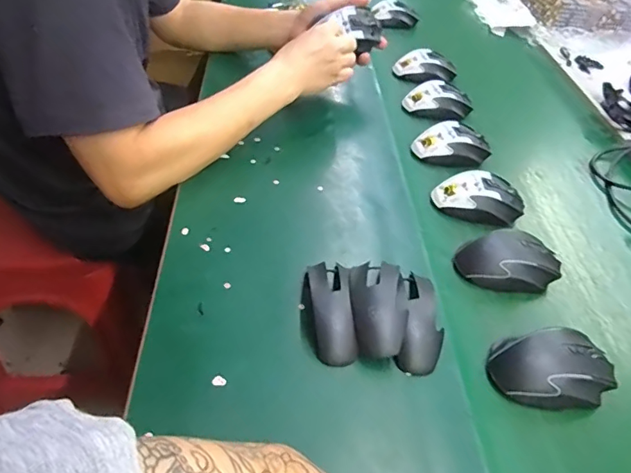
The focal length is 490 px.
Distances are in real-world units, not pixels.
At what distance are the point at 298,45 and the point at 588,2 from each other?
2.743 feet

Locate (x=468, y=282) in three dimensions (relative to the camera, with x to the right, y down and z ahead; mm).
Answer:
(175, 52, 567)

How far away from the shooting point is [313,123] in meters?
0.73

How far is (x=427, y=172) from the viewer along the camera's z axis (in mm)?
697

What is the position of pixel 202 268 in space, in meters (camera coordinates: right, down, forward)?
(-0.121, 0.034, 0.515)

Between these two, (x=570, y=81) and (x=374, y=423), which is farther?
(x=570, y=81)

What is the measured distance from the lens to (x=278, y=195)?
0.61 m

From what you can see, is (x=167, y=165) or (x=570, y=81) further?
(x=570, y=81)

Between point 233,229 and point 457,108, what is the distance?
44.7 centimetres

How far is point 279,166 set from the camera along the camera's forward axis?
0.65 m

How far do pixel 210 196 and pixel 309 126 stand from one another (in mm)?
210

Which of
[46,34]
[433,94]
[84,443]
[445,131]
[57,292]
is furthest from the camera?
[57,292]

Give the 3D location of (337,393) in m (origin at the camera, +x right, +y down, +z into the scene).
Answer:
(0.019, 0.141, 0.444)

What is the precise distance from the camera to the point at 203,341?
460mm

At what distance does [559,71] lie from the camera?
998mm

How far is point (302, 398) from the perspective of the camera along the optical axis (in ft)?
1.43

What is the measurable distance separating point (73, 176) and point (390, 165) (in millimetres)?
460

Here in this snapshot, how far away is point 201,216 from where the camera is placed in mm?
571

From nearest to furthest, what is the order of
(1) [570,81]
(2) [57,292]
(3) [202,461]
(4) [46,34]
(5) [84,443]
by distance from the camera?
1. (5) [84,443]
2. (3) [202,461]
3. (4) [46,34]
4. (2) [57,292]
5. (1) [570,81]

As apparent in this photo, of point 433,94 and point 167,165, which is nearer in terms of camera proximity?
point 167,165

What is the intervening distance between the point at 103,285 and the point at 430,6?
1.00 m

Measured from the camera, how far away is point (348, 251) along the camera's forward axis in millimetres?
567

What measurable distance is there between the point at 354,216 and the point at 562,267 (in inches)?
10.06
